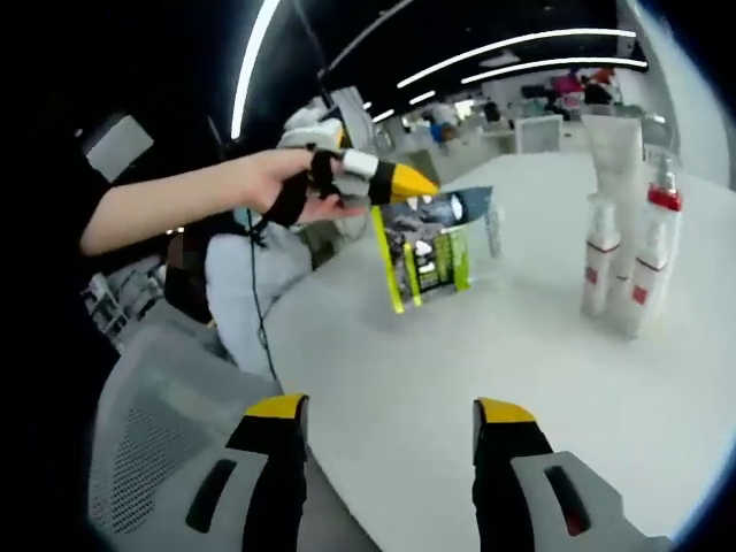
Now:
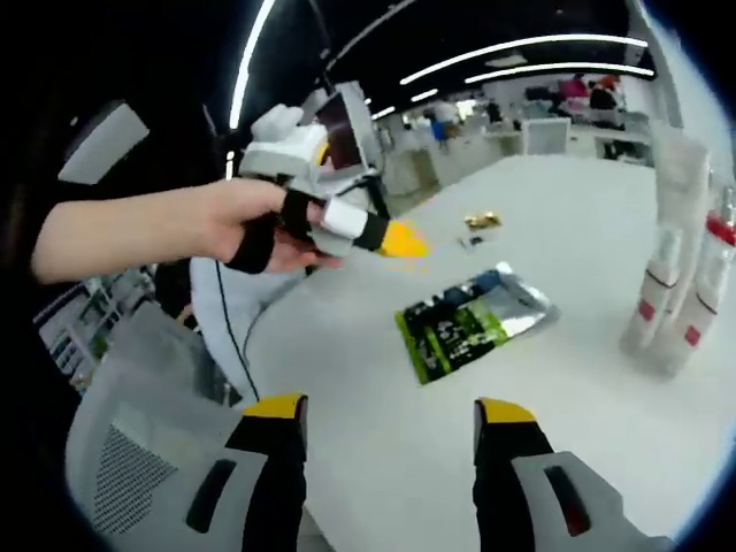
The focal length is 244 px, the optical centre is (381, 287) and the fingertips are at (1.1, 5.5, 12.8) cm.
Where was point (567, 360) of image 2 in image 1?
[531, 323]
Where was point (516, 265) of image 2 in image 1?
[504, 248]
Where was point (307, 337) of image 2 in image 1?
[315, 320]
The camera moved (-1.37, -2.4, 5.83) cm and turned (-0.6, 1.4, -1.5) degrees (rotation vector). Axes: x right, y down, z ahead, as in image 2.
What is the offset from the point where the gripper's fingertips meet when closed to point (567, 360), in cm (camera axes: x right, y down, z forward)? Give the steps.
In image 1: (531, 323)
Lens distortion: too large to triangulate
Estimated depth: about 15.6 cm
Right of the camera: about 15.8 cm
Down from the camera: about 6.2 cm
Offset = (right, down, depth) - fingertips = (15.8, 6.2, 15.6) - (1.1, 5.5, 12.8) = (14.7, 0.7, 2.8) cm
If I closed now, would that point be between the fingertips? no
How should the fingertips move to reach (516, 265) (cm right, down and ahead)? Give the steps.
In image 1: (504, 248)
Lens distortion: too large to triangulate
Estimated depth: about 28.5 cm
Right of the camera: about 17.8 cm
Down from the camera: about -2.9 cm
Offset = (right, down, depth) - fingertips = (17.8, -2.9, 28.5) - (1.1, 5.5, 12.8) = (16.7, -8.4, 15.7) cm
If I closed now, would that point be between the fingertips? no
